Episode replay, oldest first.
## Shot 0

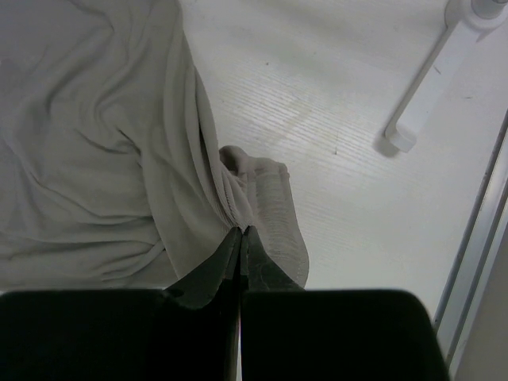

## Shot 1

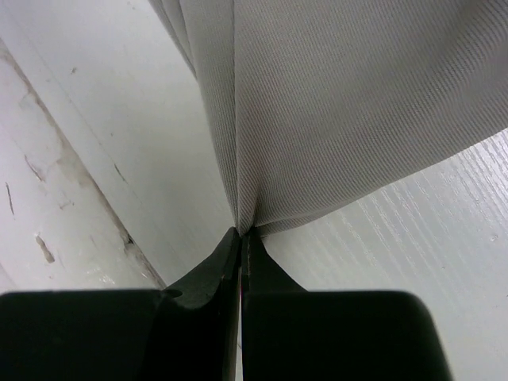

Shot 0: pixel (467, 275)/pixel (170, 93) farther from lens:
Pixel (467, 275).
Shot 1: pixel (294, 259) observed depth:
15.0 cm.
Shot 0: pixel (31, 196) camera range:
32.0 cm.
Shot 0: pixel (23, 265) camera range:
31.5 cm.
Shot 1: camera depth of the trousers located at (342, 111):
13.3 cm.
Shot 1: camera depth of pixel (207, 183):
15.4 cm.
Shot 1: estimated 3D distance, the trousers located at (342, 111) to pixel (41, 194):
16.9 cm.
